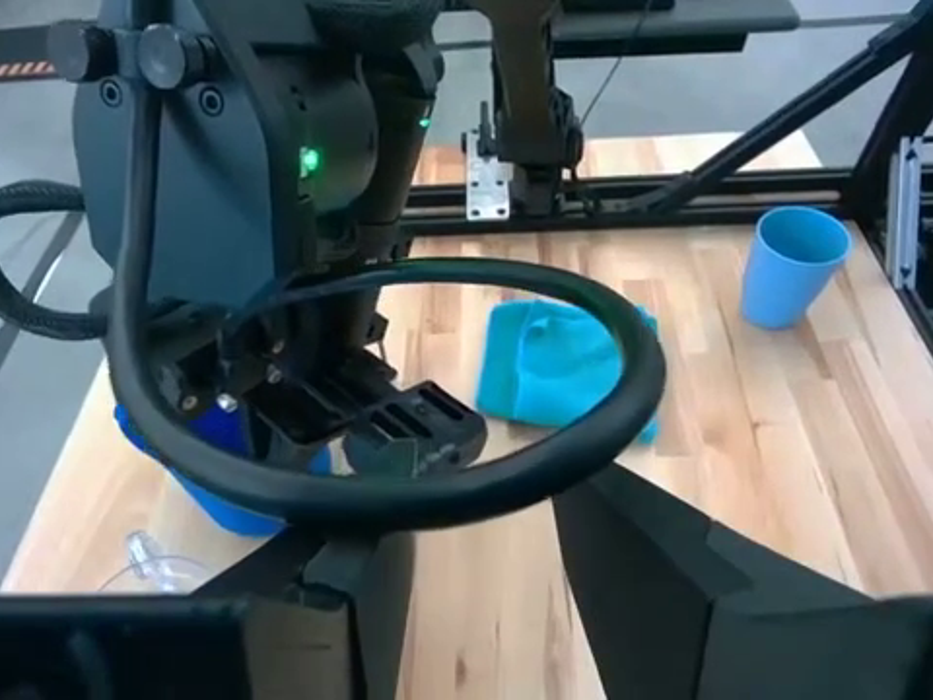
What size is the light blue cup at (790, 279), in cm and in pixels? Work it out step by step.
Actual span ≈ 11.9 cm
Edges: (777, 330), (810, 208)
Span in pixels = √((810 − 777)² + (330 − 208)²) = 126 px
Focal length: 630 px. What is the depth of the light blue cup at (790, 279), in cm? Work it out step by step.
Distance from the camera = focal length × actual span ÷ span in pixels = 630 × 11.9 ÷ 126 = 59.5 cm
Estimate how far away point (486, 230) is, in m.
0.752
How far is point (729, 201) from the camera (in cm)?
73.1
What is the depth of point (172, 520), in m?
0.397
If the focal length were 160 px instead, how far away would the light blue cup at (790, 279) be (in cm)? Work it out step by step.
Distance from the camera = focal length × actual span ÷ span in pixels = 160 × 11.9 ÷ 126 = 15.1 cm
